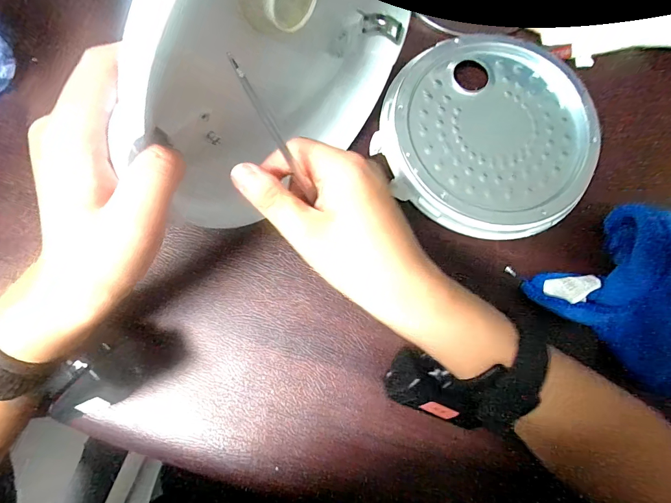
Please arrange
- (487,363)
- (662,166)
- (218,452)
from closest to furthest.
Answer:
(487,363) < (218,452) < (662,166)

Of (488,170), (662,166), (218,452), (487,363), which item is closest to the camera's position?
(487,363)

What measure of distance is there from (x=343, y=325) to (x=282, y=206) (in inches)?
5.58

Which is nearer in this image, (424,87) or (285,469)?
(285,469)

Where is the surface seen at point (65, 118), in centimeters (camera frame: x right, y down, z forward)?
(-11.5, -5.7, 15.7)

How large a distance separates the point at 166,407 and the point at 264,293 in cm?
11.3

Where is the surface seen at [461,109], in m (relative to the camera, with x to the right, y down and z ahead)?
(0.117, -0.132, 0.341)

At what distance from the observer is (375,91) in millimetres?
308

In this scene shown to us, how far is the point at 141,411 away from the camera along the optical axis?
278 millimetres

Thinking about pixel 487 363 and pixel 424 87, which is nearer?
pixel 487 363

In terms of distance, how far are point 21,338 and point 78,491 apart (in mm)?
274

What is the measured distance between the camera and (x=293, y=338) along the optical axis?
0.983 feet

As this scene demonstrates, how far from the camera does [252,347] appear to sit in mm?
296

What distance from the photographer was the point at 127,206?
165mm

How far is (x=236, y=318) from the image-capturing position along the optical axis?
301 millimetres

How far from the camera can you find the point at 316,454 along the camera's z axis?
0.923 feet

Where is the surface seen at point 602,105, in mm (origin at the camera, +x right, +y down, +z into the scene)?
(321, -175, 443)

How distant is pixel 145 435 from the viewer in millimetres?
275

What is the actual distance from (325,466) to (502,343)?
0.561 feet

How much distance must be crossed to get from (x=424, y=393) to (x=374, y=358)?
0.064m

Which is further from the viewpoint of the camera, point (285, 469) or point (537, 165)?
point (537, 165)

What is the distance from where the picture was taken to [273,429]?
0.931ft

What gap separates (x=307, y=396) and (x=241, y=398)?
0.052 m
